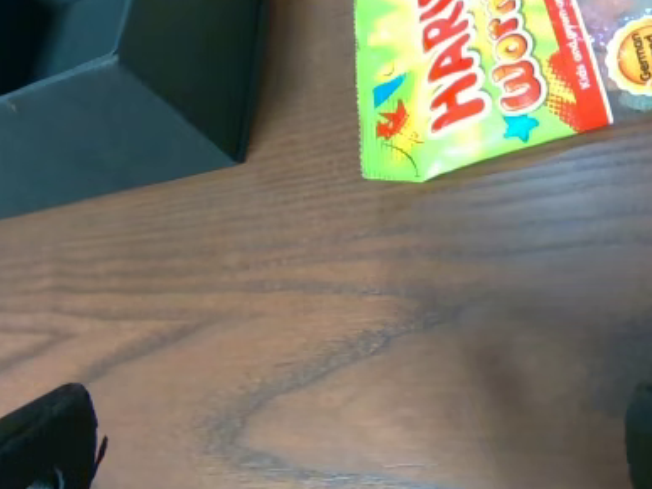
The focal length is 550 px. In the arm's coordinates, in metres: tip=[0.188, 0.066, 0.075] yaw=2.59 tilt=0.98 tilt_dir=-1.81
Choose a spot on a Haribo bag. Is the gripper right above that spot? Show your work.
Haribo bag: pixel (593, 34)
Spot straight below the gripper: (470, 462)
Error right in the image ≈ 0.061 m
Error up in the image ≈ 0.135 m
Image right, in the arm's axes = (cos(yaw), sin(yaw)) = (cos(2.59), sin(2.59)) = (-0.852, 0.524)
Image up, in the arm's axes = (-sin(yaw), cos(yaw)) = (-0.524, -0.852)
Move = error right × image right + error up × image up = 0.061 × (-0.852, 0.524) + 0.135 × (-0.524, -0.852) = (-0.123, -0.083) m
Target = tip + move = (0.188, 0.066) + (-0.123, -0.083) = (0.065, -0.017) m
Length of the move = √((-0.123)² + (-0.083)²) = 0.148 m
Lined up (within 0.02 m)? 0.148 ≥ 0.02, so no
